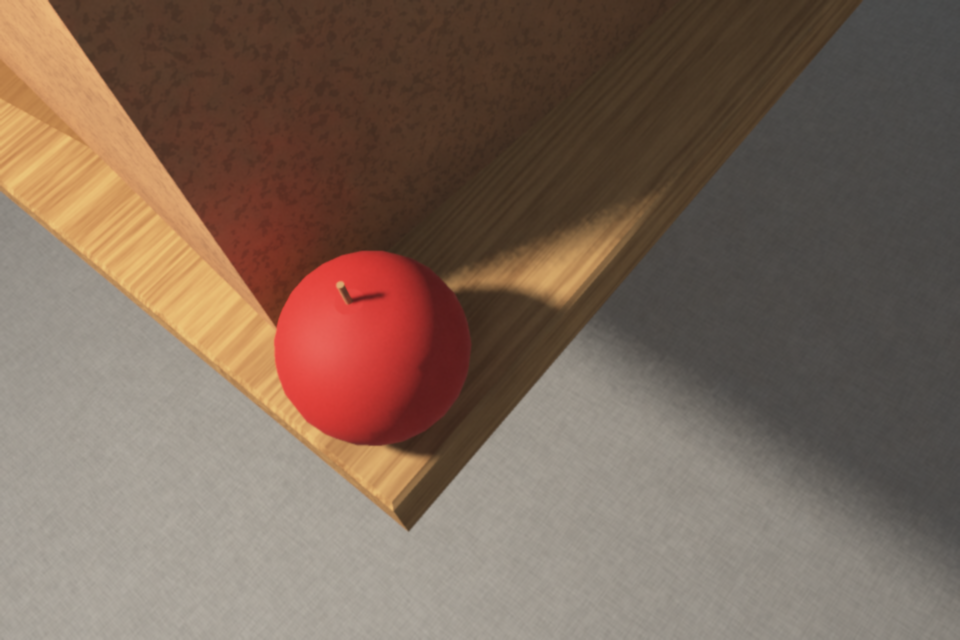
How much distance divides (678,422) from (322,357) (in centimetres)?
78.5

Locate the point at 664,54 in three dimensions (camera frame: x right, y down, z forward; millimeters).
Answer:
(83, -120, 410)

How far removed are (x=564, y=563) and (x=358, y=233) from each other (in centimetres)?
68.1

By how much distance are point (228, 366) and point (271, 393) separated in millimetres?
24

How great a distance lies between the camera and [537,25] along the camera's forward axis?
360 mm

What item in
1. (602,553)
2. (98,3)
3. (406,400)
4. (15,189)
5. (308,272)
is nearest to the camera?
(98,3)

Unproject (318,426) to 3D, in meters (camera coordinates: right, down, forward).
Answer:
(-0.054, 0.036, 0.304)

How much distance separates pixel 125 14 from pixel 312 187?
3.91 inches

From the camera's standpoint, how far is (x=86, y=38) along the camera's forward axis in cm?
23.1

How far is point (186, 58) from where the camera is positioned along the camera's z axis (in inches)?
10.06

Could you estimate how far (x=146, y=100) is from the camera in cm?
25.4

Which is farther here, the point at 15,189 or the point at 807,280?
the point at 807,280

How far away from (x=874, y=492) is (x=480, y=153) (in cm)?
73.9

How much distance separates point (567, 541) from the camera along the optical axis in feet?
3.176

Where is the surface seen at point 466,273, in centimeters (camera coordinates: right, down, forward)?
(-0.5, -1.9, 36.6)

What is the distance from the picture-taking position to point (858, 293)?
41.84 inches

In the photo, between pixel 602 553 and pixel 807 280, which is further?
pixel 807 280

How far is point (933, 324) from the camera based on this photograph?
102.9cm

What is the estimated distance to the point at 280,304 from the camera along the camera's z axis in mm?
349

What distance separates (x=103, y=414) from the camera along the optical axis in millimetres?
1138

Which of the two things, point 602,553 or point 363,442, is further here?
point 602,553

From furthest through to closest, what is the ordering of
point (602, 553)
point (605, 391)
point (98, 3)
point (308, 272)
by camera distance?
1. point (605, 391)
2. point (602, 553)
3. point (308, 272)
4. point (98, 3)

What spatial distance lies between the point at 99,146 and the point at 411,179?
0.142m
